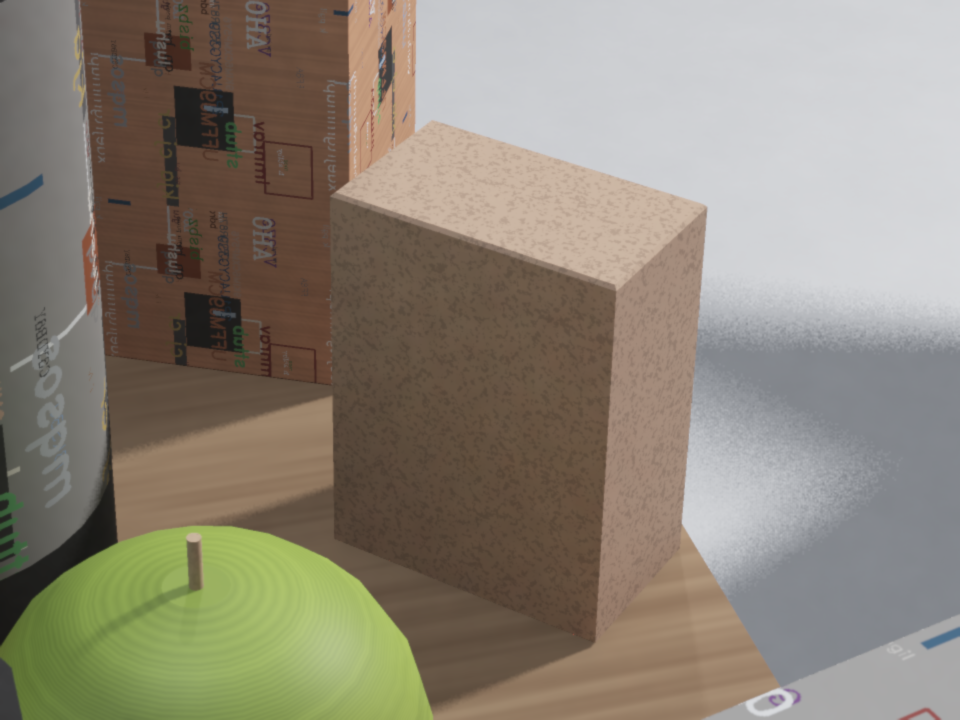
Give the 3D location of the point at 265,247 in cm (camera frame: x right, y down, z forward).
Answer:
(-4.9, -2.6, 59.0)

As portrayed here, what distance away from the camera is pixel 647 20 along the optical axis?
2.228 meters

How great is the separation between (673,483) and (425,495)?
5.3cm

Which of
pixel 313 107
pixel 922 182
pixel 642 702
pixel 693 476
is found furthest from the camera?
pixel 922 182

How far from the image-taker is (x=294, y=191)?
1.903ft

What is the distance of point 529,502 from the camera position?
1.710 feet

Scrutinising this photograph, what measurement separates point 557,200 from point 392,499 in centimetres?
7.7

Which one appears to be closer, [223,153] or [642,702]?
[642,702]

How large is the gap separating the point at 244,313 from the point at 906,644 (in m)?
0.334

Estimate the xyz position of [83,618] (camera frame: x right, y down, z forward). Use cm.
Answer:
(-6.6, 4.3, 42.5)

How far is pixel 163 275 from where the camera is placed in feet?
1.968

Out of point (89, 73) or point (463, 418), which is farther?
point (89, 73)

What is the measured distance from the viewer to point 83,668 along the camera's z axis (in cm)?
41.8

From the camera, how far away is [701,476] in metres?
1.671

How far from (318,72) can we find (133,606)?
174 millimetres

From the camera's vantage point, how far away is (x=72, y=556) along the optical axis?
496mm

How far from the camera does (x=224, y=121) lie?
57.4 cm

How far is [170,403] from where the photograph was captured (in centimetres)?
60.1

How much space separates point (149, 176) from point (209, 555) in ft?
0.560

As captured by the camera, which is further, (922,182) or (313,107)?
(922,182)

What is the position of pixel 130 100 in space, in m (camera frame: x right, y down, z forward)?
(-0.078, -0.058, 0.576)

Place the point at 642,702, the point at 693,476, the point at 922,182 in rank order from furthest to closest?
the point at 922,182, the point at 693,476, the point at 642,702

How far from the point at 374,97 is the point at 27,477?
0.154m
